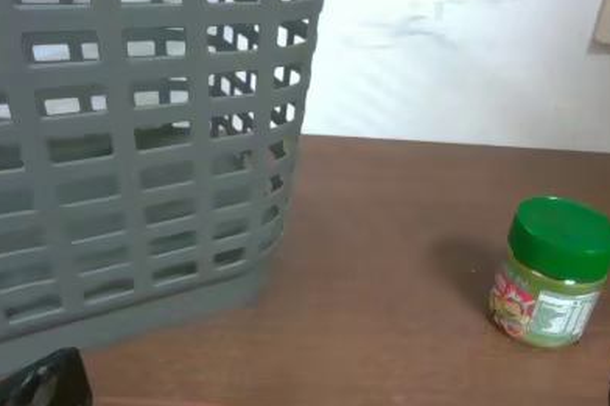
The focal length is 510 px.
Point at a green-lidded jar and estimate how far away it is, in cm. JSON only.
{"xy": [564, 238], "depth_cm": 31.1}
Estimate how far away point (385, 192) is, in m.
0.52
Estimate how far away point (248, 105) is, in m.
0.26
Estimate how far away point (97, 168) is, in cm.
23.7
